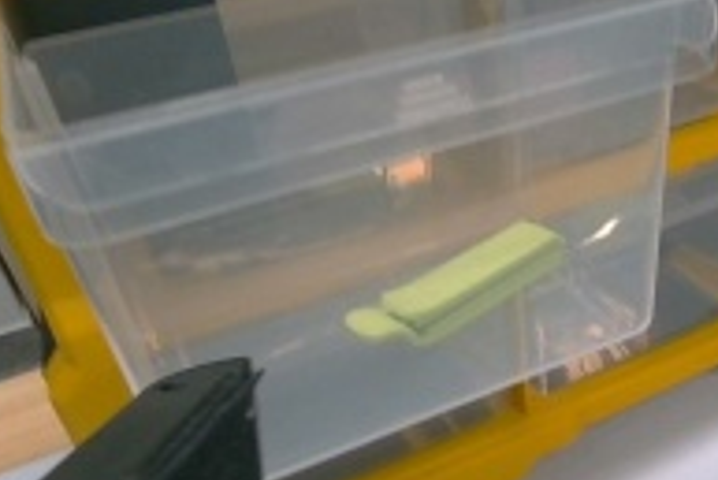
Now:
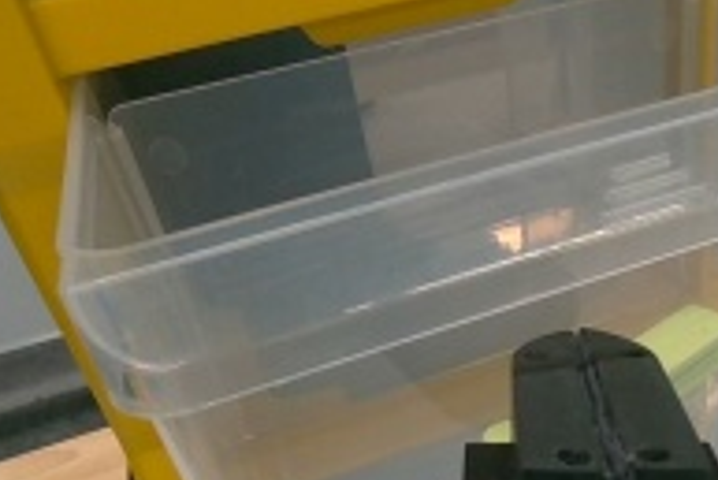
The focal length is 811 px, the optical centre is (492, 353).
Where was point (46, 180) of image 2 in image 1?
out of view
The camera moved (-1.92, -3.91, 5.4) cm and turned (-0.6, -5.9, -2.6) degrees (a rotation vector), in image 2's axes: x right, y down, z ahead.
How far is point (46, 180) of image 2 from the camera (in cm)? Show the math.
In image 1: out of view, so can't triangulate
Depth by eye ≈ 12.5 cm
